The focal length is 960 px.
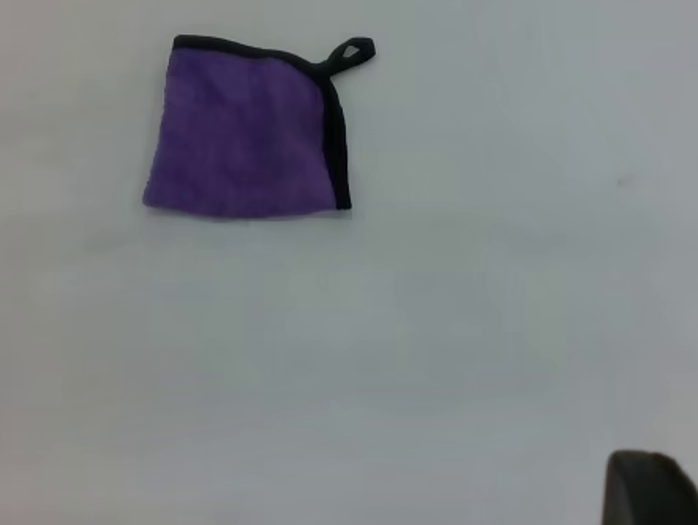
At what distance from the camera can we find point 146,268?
539mm

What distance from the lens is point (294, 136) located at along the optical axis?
57.7 centimetres

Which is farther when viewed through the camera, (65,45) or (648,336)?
(65,45)

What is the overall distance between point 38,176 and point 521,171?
0.940 ft

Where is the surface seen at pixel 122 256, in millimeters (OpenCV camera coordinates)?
(-127, -3, 542)

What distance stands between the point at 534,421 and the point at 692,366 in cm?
9.2

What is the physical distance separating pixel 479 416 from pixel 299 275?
0.414ft

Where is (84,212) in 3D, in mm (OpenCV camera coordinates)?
(-153, -29, 558)

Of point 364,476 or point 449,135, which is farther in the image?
point 449,135

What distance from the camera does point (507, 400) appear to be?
0.500 metres

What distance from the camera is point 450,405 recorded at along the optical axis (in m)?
0.499

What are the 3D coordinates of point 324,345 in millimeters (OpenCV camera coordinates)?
(-13, 45, 515)

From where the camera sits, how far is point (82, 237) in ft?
1.801

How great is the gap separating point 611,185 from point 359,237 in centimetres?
15.5

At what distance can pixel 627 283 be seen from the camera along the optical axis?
53.7cm

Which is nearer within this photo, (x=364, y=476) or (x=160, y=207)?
(x=364, y=476)

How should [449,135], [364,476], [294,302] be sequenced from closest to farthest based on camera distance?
[364,476]
[294,302]
[449,135]

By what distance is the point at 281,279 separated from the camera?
0.536m

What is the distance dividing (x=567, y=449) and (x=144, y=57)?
35.6 centimetres

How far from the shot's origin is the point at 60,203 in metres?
0.561

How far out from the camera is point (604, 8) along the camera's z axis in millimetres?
643

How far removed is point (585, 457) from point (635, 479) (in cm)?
38.8

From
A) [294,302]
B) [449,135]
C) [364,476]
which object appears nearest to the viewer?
[364,476]
